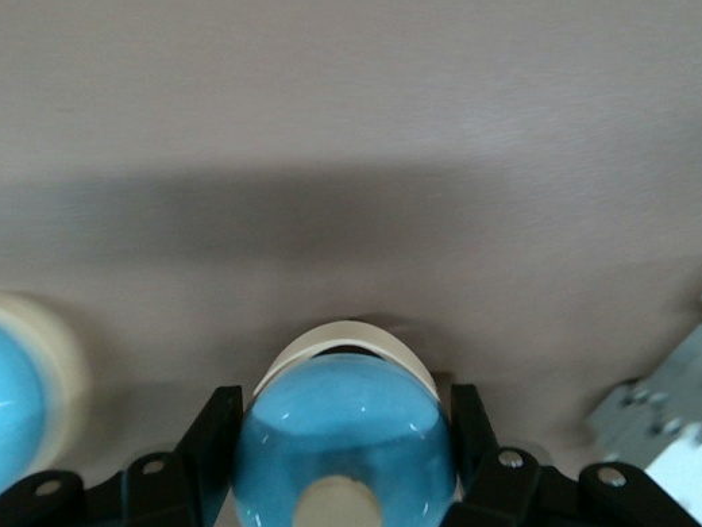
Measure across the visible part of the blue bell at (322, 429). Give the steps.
Actual size ≈ 5.1 cm
Edge pixels: (242, 429), (448, 429)
Apparent size = 448 - 242 = 206 px
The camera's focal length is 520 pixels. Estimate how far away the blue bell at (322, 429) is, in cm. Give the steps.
Distance = focal length * actual size / apparent size = 520 * 5.1 / 206 = 12.9 cm
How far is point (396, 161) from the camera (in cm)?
15.5
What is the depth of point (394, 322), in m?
0.159
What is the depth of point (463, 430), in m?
0.128
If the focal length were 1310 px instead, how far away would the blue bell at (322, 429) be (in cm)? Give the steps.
Distance = focal length * actual size / apparent size = 1310 * 5.1 / 206 = 32.4 cm
